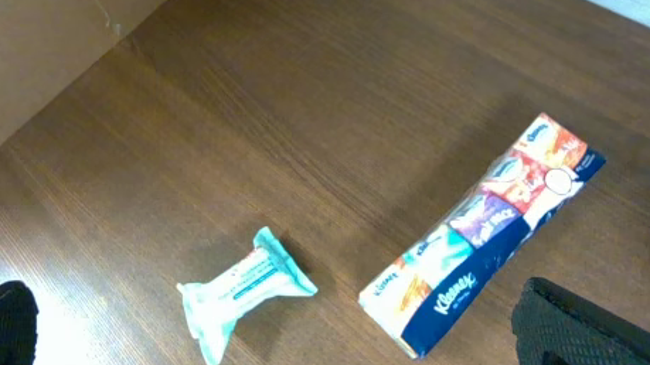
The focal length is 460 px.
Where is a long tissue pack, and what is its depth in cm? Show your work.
Position in the image: (415, 299)
Edges: (457, 206), (508, 257)
Size in pixels = sqrt((508 - 457)^2 + (257 - 206)^2) = 72 px
Actual size ≈ 6.3 cm
Depth = focal length * actual size / size in pixels = 460 * 6.3 / 72 = 40.2 cm
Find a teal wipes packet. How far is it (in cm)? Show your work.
Position in the image: (265, 276)
Edges: (190, 330), (290, 256)
Size in pixels = sqrt((290 - 190)^2 + (330 - 256)^2) = 124 px
Actual size ≈ 11.6 cm
Depth = focal length * actual size / size in pixels = 460 * 11.6 / 124 = 43.0 cm
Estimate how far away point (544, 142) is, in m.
0.45
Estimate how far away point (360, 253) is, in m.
0.48
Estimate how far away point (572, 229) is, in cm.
46.8
